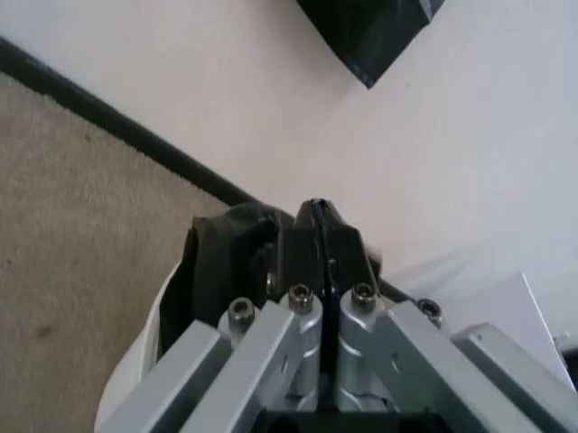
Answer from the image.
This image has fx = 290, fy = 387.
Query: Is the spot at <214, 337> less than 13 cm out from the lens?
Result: Yes
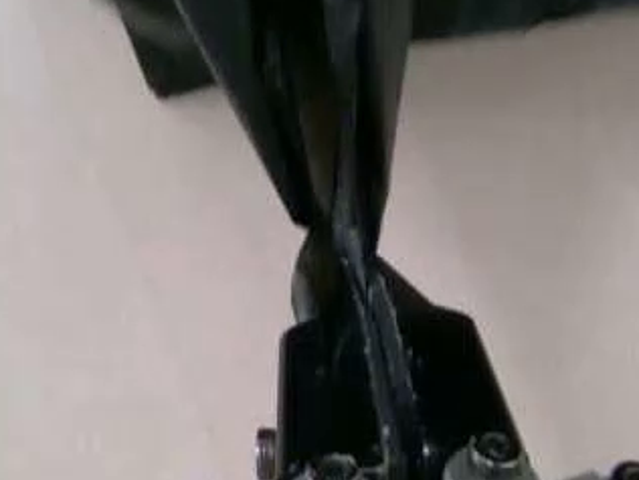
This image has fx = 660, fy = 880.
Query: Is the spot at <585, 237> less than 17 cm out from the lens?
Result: No
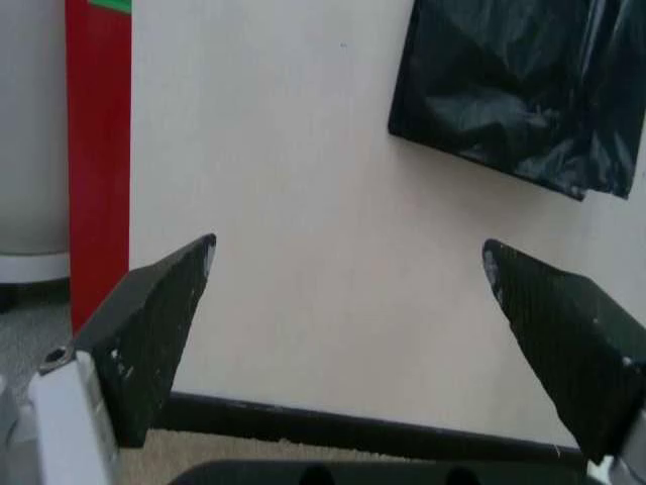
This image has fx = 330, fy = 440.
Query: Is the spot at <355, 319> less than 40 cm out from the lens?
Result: No
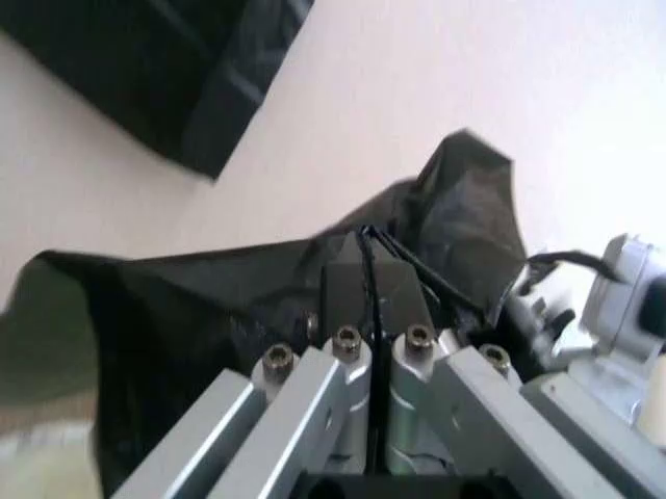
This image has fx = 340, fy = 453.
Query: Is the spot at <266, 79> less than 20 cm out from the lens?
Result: No
